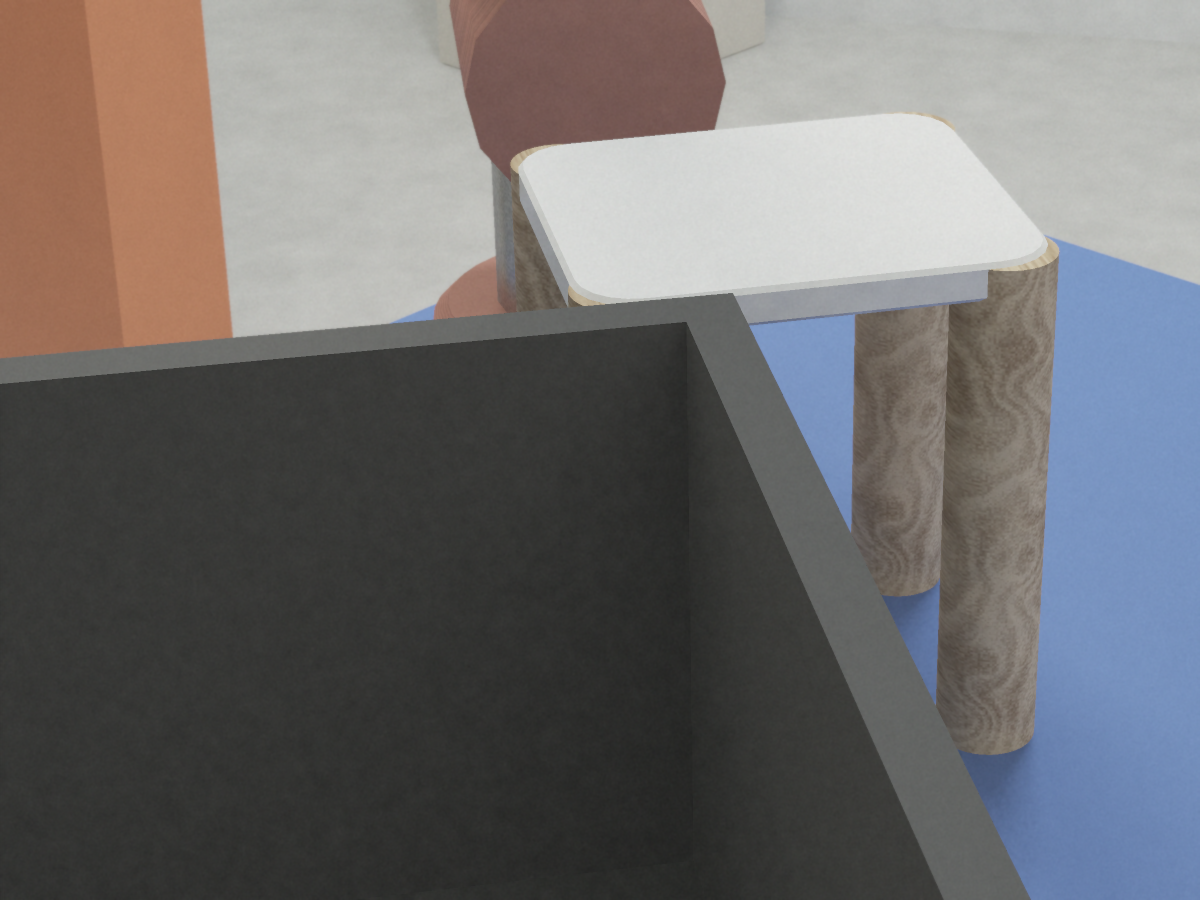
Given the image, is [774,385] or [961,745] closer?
[774,385]

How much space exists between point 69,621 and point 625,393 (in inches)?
4.28

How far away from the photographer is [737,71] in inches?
126.52

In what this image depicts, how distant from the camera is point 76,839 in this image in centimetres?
53.3

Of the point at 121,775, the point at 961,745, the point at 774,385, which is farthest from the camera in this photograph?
the point at 961,745

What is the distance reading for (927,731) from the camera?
385 mm

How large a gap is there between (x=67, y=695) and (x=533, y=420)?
0.100 m

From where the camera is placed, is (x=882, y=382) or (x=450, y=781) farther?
(x=882, y=382)

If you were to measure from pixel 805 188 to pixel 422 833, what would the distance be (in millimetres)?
153

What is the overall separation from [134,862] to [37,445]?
0.090 meters

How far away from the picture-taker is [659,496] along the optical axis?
20.46 inches

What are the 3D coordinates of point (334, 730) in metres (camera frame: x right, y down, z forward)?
(-0.050, 0.053, 0.531)

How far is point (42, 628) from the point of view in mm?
512

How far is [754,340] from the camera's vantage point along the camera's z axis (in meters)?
0.497

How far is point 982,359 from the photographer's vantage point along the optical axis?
0.553 metres

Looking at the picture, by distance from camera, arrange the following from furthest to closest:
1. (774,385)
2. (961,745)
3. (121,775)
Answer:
1. (961,745)
2. (121,775)
3. (774,385)

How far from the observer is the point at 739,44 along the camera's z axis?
3258 millimetres

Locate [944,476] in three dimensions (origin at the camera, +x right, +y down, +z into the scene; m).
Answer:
(0.070, 0.005, 0.574)

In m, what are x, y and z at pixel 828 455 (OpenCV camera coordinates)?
(0.058, 0.001, 0.716)

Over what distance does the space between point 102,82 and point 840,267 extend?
58.36 inches

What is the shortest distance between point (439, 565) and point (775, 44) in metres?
2.826

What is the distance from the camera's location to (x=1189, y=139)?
2.991 metres

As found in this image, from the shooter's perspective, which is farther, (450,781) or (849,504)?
(849,504)
